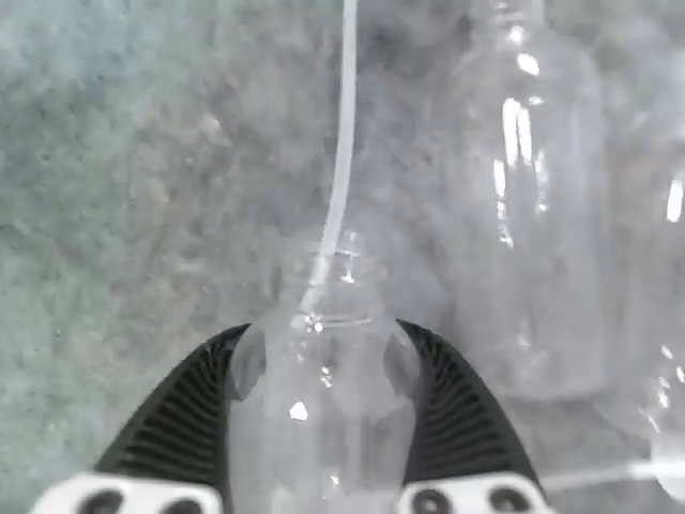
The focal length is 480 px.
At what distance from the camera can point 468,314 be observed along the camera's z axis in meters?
0.161

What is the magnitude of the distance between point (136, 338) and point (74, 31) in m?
0.092

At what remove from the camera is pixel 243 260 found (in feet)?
0.500

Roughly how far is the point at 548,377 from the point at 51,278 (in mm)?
164

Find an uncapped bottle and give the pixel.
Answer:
(322, 429)

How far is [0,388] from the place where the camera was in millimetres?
153

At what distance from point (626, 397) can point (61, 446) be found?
191 mm

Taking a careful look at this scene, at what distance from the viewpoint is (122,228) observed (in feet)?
0.486

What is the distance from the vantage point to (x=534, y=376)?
0.165 metres

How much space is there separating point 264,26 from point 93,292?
0.096 meters

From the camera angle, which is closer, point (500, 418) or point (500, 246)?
point (500, 418)

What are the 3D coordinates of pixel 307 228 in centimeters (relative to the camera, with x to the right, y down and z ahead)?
(-1.4, -0.9, 15.2)

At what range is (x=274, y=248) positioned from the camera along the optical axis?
0.153 meters

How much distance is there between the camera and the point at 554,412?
0.168 meters

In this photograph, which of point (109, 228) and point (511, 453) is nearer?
point (511, 453)

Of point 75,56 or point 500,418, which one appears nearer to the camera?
point 500,418

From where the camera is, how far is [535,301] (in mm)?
161

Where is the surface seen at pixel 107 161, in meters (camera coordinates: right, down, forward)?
(-0.073, -0.029, 0.144)
